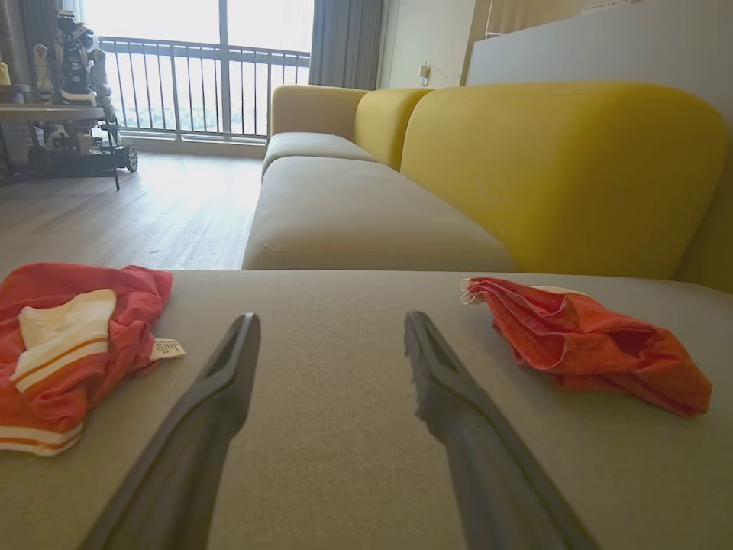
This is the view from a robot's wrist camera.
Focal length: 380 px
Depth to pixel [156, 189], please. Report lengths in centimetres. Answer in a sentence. From where the picture was taken, pixel [156, 189] is about 219.8cm away.
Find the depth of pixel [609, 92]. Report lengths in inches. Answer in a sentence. The camera sees pixel [609, 92] at a depth of 27.9in.
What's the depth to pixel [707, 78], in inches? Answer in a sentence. In camera coordinates, pixel [707, 78] has a depth of 30.3in.
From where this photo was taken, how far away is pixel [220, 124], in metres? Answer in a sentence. The camera is separated from pixel [220, 124] by 3.565m.
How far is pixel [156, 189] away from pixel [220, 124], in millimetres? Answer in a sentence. Pixel [220, 124] lies at a distance from pixel [156, 189] of about 1686mm.
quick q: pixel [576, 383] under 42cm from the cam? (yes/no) yes
